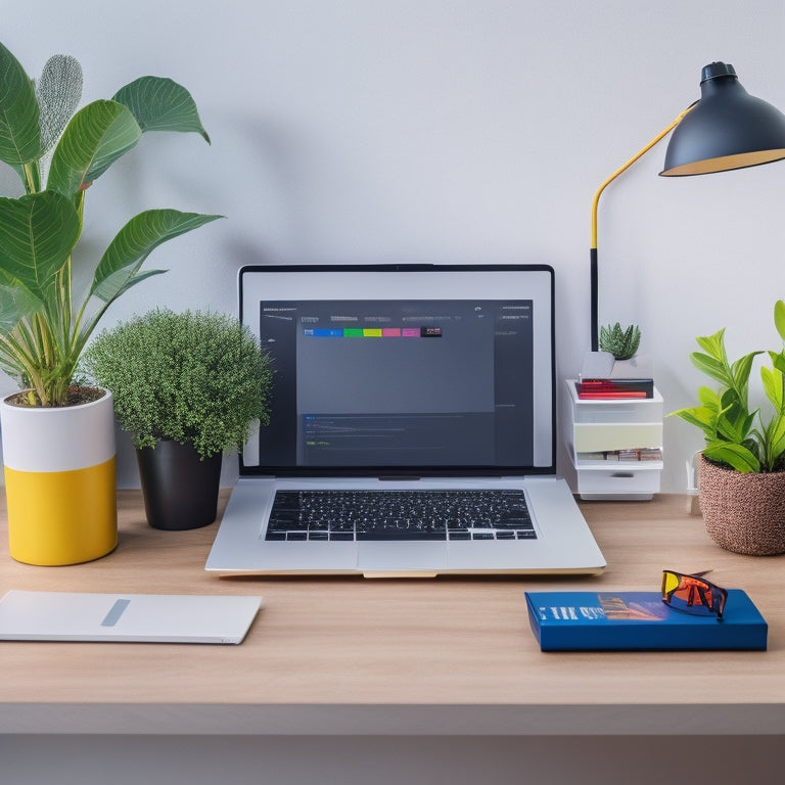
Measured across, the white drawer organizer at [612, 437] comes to 0.1 metres.
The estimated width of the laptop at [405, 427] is 0.4 metres.
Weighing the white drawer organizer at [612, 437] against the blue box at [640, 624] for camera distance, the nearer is the blue box.
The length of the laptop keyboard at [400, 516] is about 0.3 metres.
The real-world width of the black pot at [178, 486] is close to 0.1 metres.
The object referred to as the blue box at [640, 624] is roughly 0.2 metres long.
